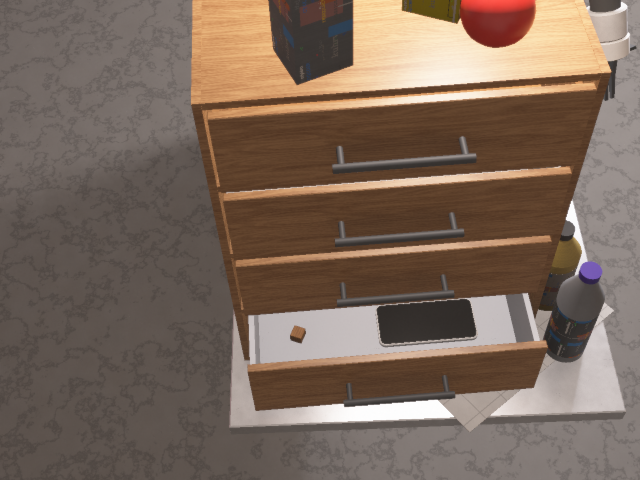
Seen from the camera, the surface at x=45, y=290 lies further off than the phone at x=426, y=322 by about 1.17 m.
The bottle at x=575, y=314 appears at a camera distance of 1.27 m.
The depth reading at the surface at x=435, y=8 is 1.00 m.
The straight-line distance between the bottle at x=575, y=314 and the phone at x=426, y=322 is 0.24 m.
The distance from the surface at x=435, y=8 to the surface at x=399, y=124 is 0.14 m.
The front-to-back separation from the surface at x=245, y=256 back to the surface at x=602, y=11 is 0.27 m.
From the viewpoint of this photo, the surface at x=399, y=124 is 0.98 m away.
